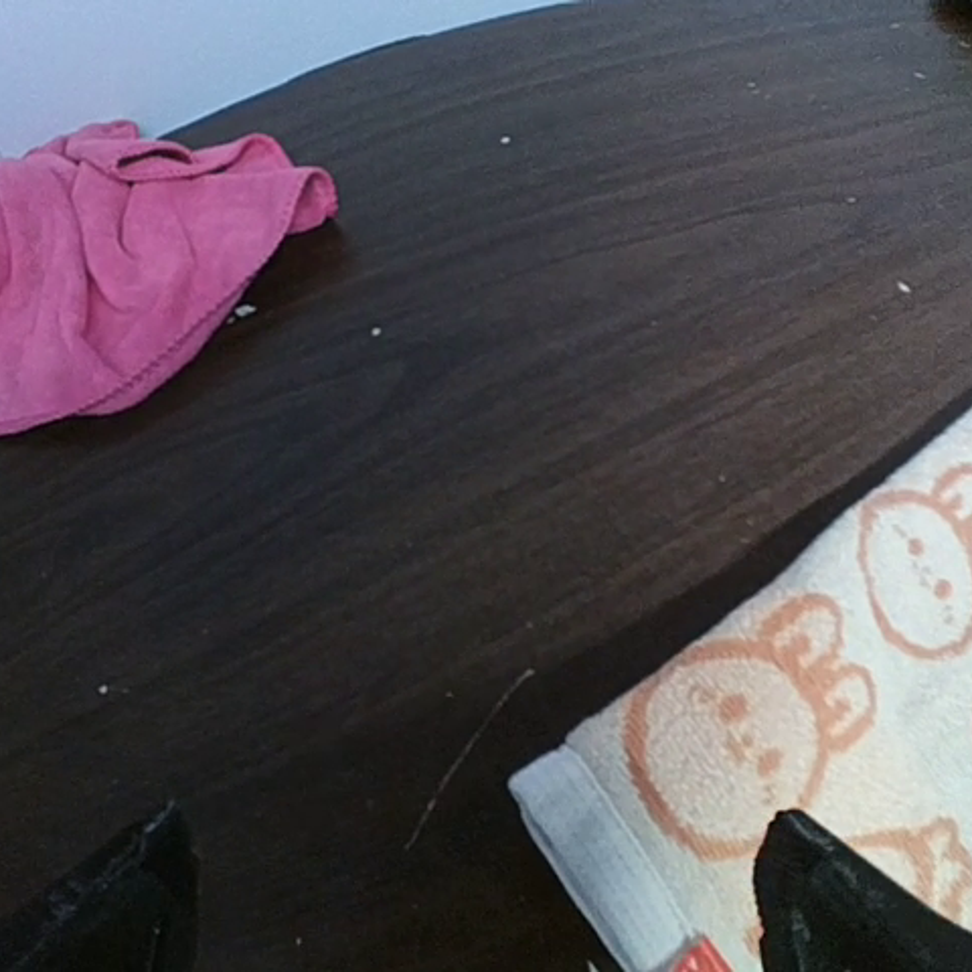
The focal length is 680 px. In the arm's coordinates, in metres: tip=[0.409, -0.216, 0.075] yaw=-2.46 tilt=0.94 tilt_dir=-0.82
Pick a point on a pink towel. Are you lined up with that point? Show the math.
Pink towel: pixel (53, 278)
Where the gripper would land if lowered straight down: (499, 859)
Error right in the image ≈ -0.172 m
Error up in the image ≈ 0.190 m
Image right, in the arm's axes = (cos(yaw), sin(yaw)) = (cos(-2.46), sin(-2.46)) = (-0.777, -0.630)
Image up, in the arm's axes = (-sin(yaw), cos(yaw)) = (0.630, -0.777)
Move = error right × image right + error up × image up = -0.172 × (-0.777, -0.630) + 0.190 × (0.630, -0.777) = (0.253, -0.039) m
Goal = tip + move = (0.409, -0.216) + (0.253, -0.039) = (0.662, -0.255) m
Length of the move = √(0.253² + (-0.039)²) = 0.256 m
Lined up (within 0.02 m)? 0.256 ≥ 0.02, so no
